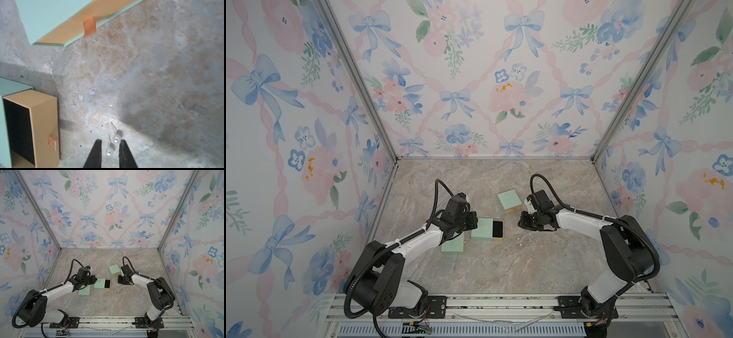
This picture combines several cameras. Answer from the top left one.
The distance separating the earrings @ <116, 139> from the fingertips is 2.4 cm.
